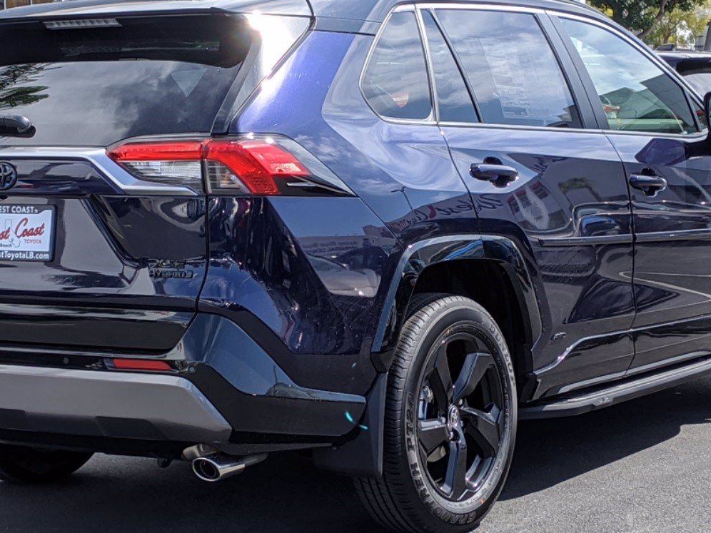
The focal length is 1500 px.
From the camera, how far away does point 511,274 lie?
5157 millimetres

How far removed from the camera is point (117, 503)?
5549 mm

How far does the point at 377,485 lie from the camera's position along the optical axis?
4.74 metres

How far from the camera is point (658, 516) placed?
527 centimetres

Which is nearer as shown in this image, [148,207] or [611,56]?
[148,207]

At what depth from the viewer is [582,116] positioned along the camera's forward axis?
574cm

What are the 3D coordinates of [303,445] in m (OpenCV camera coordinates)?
(-0.16, 0.54, 4.56)

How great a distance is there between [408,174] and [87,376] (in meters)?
1.20

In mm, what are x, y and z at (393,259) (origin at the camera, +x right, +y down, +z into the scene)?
(118, -22, 4630)

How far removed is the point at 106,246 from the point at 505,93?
1728 mm

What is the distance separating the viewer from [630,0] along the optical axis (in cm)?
5780

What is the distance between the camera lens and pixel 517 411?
538 centimetres

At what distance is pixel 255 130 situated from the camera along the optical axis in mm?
4369

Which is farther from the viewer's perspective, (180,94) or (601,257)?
(601,257)

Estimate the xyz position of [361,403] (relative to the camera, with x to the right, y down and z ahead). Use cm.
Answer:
(2, 42, 458)

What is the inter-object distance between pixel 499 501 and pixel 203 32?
2.08 metres

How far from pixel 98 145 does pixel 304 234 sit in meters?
0.68

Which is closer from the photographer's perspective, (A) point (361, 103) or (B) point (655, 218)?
(A) point (361, 103)

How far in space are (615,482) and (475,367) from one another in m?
1.04

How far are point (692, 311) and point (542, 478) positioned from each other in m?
1.03

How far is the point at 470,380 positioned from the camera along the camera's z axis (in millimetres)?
5042
